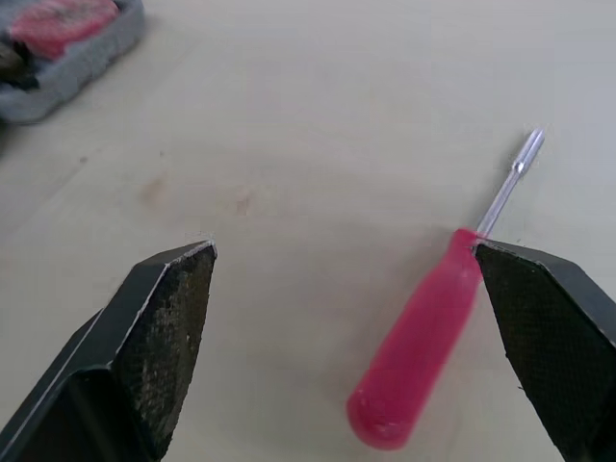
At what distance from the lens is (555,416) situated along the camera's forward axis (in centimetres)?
6.7

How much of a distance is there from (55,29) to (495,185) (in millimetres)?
264

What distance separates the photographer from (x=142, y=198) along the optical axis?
172mm

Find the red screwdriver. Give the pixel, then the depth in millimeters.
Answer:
[424, 355], 118 millimeters

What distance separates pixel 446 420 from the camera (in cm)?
10.5

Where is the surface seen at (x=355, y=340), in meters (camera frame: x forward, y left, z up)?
(0.127, -0.015, -0.037)

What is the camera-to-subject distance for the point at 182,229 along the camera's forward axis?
161mm

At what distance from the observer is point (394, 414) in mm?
108

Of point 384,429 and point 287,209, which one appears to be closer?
point 384,429

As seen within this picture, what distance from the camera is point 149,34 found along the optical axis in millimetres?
254

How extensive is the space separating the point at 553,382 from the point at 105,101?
0.781 ft

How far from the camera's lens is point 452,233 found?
160 mm

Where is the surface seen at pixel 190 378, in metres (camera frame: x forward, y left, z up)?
(0.078, 0.026, -0.031)

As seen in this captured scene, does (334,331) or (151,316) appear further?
(334,331)

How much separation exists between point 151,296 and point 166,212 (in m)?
0.111

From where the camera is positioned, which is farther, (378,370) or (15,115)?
(15,115)

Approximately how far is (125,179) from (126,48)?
0.111 m

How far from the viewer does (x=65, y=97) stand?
20.7cm
